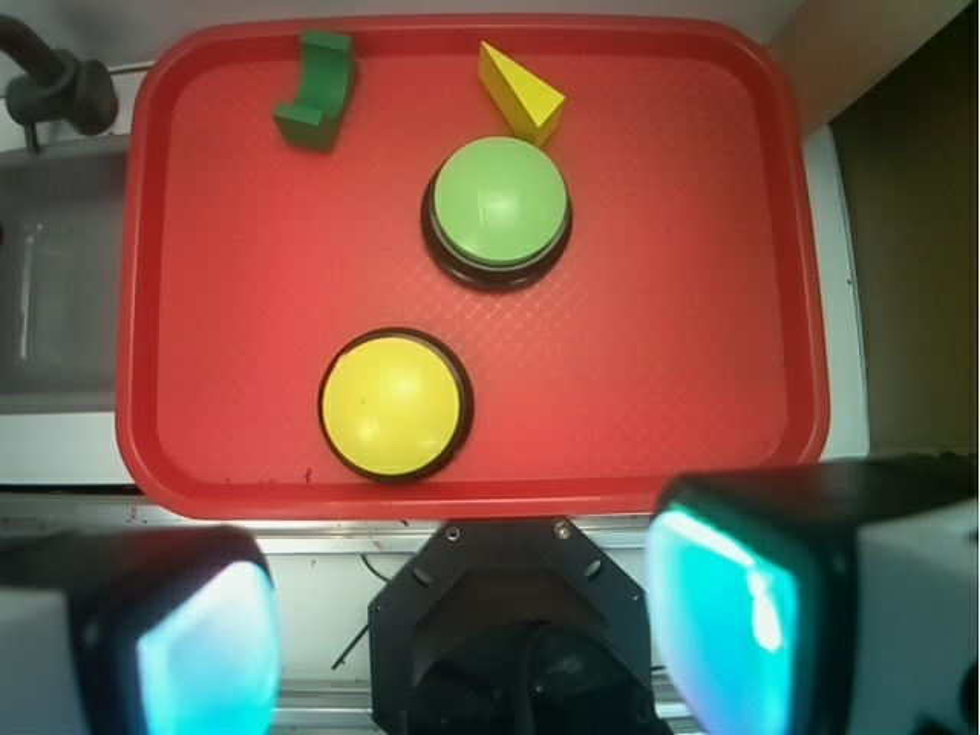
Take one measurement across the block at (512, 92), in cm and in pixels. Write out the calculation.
Physical span ≈ 2.7 cm
Opposite edges: (501, 110), (527, 71)
Span in pixels = √((527 - 501)² + (110 - 71)²) = 47 px
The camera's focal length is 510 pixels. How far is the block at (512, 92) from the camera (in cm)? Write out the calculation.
Distance = focal length × physical span / span in pixels = 510 × 2.7 / 47 = 29.3 cm
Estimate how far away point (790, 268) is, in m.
0.304
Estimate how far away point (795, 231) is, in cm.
30.1
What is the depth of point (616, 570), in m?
0.273
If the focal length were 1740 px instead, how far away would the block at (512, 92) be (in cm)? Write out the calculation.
Distance = focal length × physical span / span in pixels = 1740 × 2.7 / 47 = 100.0 cm
